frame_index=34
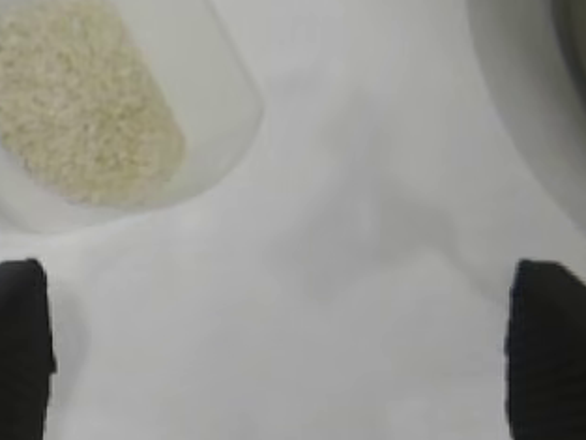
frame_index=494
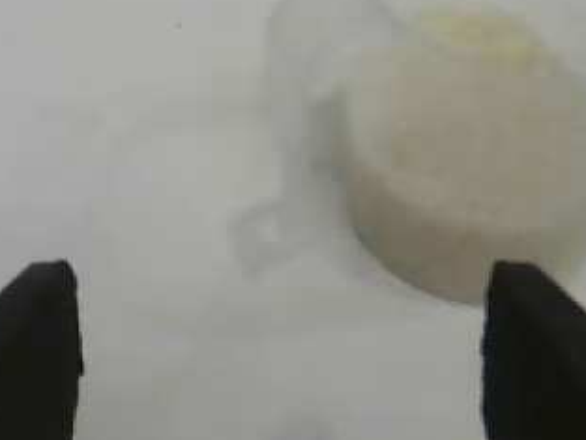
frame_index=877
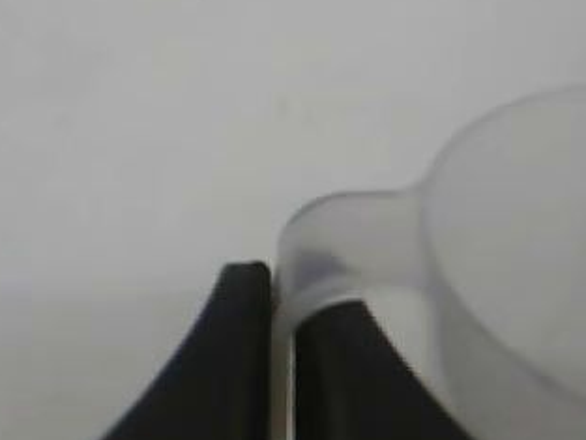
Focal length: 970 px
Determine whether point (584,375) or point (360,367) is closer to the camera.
Point (360,367)
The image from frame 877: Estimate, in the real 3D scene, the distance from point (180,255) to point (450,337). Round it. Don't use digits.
Six centimetres
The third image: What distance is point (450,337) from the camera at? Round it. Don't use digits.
Twenty-two centimetres
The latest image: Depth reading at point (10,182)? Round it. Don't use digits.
Twenty-four centimetres
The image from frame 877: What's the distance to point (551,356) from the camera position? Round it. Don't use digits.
Twenty-one centimetres
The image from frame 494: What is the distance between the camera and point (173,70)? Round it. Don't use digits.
Twenty-six centimetres
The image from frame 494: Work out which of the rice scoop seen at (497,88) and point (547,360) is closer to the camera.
Point (547,360)
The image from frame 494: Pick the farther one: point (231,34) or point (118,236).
Point (231,34)
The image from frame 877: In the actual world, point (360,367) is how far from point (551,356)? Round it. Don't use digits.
Thirteen centimetres
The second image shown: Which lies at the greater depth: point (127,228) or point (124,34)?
Point (124,34)
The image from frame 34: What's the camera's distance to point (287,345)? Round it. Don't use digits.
Thirty-one centimetres
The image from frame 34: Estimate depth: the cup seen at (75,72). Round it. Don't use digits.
Twenty-five centimetres
